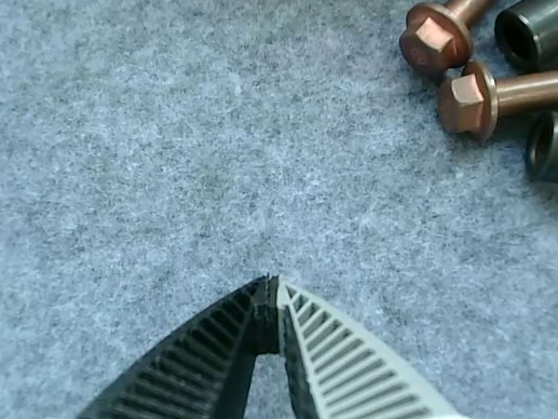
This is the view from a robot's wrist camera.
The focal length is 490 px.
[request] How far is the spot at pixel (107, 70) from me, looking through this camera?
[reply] 14.5 cm
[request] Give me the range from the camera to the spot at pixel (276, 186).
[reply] 13.6 cm
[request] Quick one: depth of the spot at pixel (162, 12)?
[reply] 14.5 cm
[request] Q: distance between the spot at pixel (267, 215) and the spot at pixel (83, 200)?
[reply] 5.3 cm
